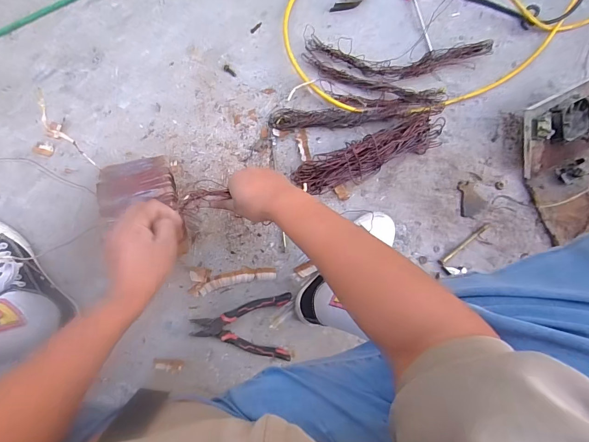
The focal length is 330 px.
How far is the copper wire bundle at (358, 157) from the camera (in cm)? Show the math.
Edges: (297, 185), (444, 123)
Physical size across the line of sight ≈ 30.7 cm
Size in the image = √((444 − 297)² + (185 − 123)²) = 160 px
Depth = focal length × physical size ÷ size in the image = 330 × 30.7 ÷ 160 = 63.3 cm
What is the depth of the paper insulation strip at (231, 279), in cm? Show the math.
Edges: (190, 278), (276, 277)
Physical size across the line of sight ≈ 16.1 cm
Size in the image = √((276 − 190)² + (278 − 277)²) = 86 px
Depth = focal length × physical size ÷ size in the image = 330 × 16.1 ÷ 86 = 61.8 cm
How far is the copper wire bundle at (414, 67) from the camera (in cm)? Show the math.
Edges: (305, 47), (491, 51)
Physical size across the line of sight ≈ 37.4 cm
Size in the image = √((491 − 305)² + (51 − 47)²) = 186 px
Depth = focal length × physical size ÷ size in the image = 330 × 37.4 ÷ 186 = 66.4 cm
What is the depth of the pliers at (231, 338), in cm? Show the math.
Edges: (190, 334), (291, 294)
Physical size across the line of sight ≈ 19.8 cm
Size in the image = √((291 − 190)² + (334 − 294)²) = 109 px
Depth = focal length × physical size ÷ size in the image = 330 × 19.8 ÷ 109 = 59.9 cm
